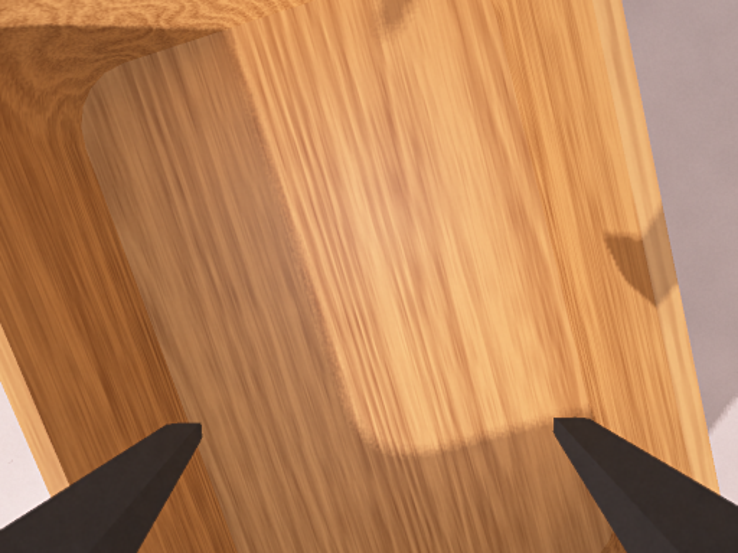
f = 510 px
What's the distance to the bin at (339, 265) from the camera position?
A: 11.8 centimetres
B: 19.4 centimetres
Answer: B
Estimate the camera's range to the surface at (519, 244).
A: 19.2 centimetres
B: 9.2 centimetres
C: 39.9 centimetres
D: 83.1 centimetres
Answer: A
Not the pixel distance, the real one: how far is the surface at (474, 65) from the surface at (678, 228)?
A: 20.0 centimetres
B: 6.9 centimetres
C: 14.0 centimetres
D: 9.8 centimetres
Answer: D
Please tell me the depth of the surface at (379, 126) as seen from the camera.
A: 29.5 centimetres
B: 18.5 centimetres
Answer: B
